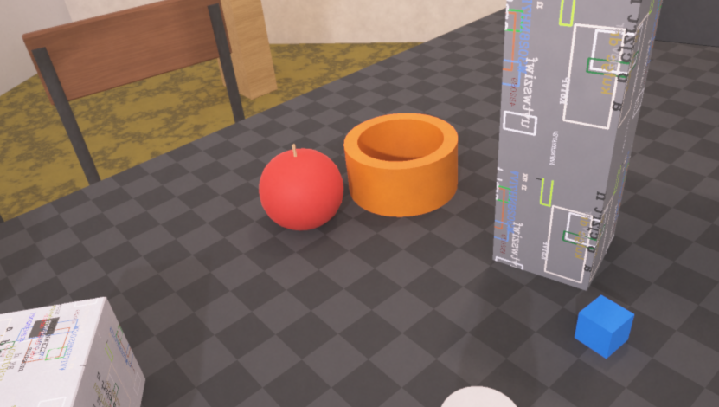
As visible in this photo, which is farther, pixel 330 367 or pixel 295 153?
pixel 295 153

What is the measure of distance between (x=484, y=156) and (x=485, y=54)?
26.5 centimetres

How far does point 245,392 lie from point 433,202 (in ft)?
0.734

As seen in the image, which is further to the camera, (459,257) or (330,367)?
(459,257)

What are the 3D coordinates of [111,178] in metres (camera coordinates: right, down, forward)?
(-0.256, -0.025, 0.593)

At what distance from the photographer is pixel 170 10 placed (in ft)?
4.209

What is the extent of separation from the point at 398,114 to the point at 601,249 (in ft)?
0.736

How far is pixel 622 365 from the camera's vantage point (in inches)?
13.79

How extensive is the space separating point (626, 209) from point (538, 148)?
157 mm

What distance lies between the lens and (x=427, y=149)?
544 mm

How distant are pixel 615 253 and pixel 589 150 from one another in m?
0.123

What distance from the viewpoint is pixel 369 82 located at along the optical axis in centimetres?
73.1

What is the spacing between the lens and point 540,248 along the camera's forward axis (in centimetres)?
40.6

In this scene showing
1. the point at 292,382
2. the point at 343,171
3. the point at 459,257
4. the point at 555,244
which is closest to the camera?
the point at 292,382

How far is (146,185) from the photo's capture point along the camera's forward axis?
57.5 centimetres

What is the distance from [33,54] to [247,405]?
110.5 centimetres

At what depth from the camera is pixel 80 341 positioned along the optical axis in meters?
0.304

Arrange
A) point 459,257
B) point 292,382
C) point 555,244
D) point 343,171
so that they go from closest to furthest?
point 292,382, point 555,244, point 459,257, point 343,171

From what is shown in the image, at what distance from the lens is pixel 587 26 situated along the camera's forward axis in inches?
12.16

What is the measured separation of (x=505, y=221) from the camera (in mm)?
411

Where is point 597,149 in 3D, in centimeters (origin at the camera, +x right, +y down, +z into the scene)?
(14.1, -3.2, 34.3)

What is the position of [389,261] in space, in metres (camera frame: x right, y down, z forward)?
(0.024, 0.045, 0.448)
